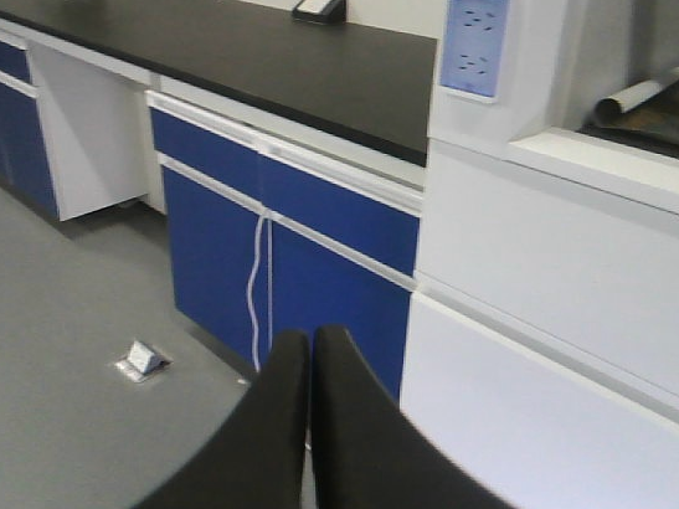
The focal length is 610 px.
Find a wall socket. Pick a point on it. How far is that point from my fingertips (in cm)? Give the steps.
Where the fingertips would meet: pixel (310, 369), depth ~ 12.0 cm
Wall socket: pixel (478, 8), depth ~ 61.3 cm
Ahead = object depth - fingertip depth = 61.3 - 12.0 = 49.3 cm
Right of the fingertips ~ 16.8 cm
Down from the fingertips ~ -23.8 cm
Distance = sqrt(ahead**2 + right**2 + down**2) = sqrt(49.3**2 + 16.8**2 + (-23.8)**2) = 57.3 cm
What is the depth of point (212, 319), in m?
1.550
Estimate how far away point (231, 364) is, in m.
1.590
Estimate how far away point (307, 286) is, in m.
1.204
